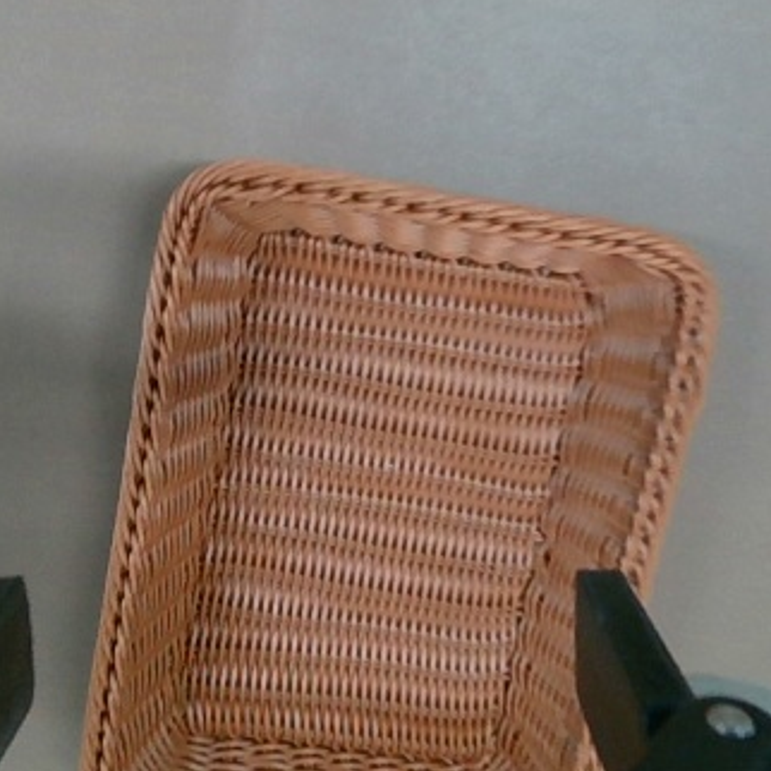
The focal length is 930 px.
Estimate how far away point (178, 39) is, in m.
0.44
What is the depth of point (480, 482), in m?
0.47
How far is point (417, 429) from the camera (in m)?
0.47
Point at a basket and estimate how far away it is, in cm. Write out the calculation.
Location: (415, 410)
Edges: (123, 483), (653, 562)
Size in pixels = √((653 - 123)² + (562 - 483)²) = 536 px
Actual size ≈ 24.4 cm
Distance from the camera = focal length · actual size / size in pixels = 930 · 24.4 / 536 = 42.3 cm
